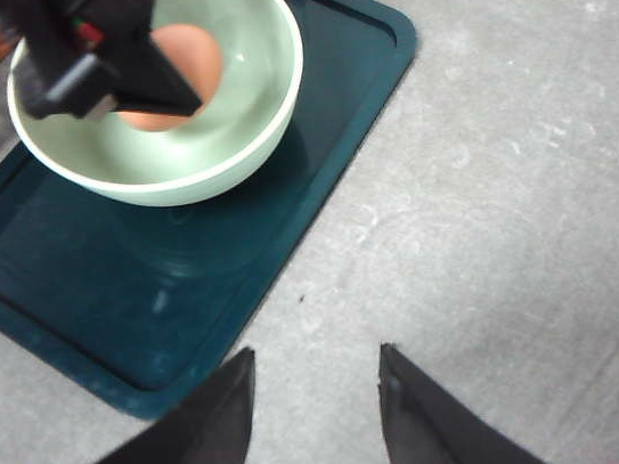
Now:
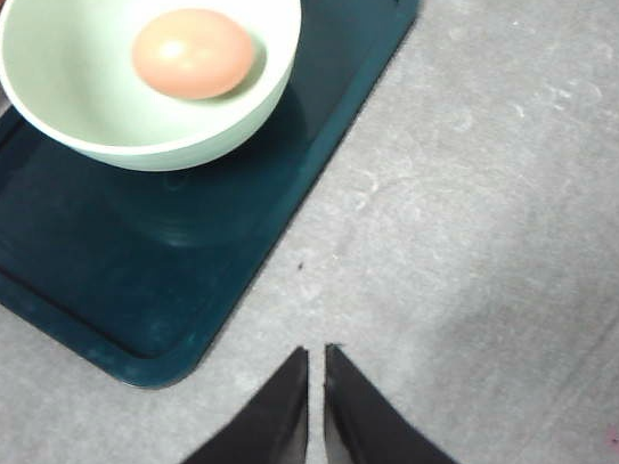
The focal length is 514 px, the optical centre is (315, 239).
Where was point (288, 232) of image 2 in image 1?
[290, 265]
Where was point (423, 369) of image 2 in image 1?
hidden
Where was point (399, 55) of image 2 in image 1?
[398, 93]
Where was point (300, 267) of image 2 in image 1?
[301, 299]
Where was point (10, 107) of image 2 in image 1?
[19, 143]
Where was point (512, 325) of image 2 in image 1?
[511, 359]
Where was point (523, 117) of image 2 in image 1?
[519, 154]
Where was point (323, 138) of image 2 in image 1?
[324, 173]
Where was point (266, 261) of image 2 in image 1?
[267, 294]
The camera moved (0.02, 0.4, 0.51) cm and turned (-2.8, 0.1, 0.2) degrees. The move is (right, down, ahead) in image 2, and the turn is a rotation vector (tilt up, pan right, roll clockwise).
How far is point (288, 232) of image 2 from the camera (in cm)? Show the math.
In image 1: (290, 265)
Lens distortion: small
Corrected for the turn = (290, 265) rotated by (2.8, -0.1, -0.2) degrees = (289, 240)
Parallax in y = 240 - 232 = 8 px, too small to triangulate
Depth by eye: about 25.9 cm
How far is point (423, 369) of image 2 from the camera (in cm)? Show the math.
In image 1: hidden, so can't triangulate
Depth by eye: about 23.6 cm
